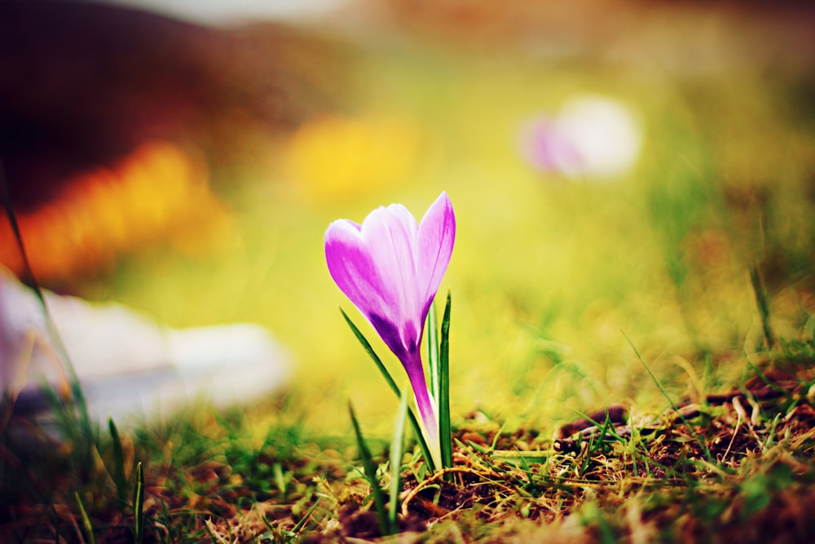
distance camera to the purple petal near column 434, row 249 (metres) = 0.211
the narrow green leaf blade near column 446, row 389 camera depth (metres) = 0.219
3D dist the narrow green leaf blade near column 446, row 389 to the crocus flower near column 396, row 283 (metres) = 0.043
the surface at column 735, row 426 / the purple petal near column 434, row 249 distance (metres) = 0.142
the surface at column 735, row 426 depth value (metres) = 0.241
distance between the surface at column 388, row 293 and the surface at column 407, row 347 (metres) = 0.023
the surface at column 388, row 293 camera depth (metres) = 0.212
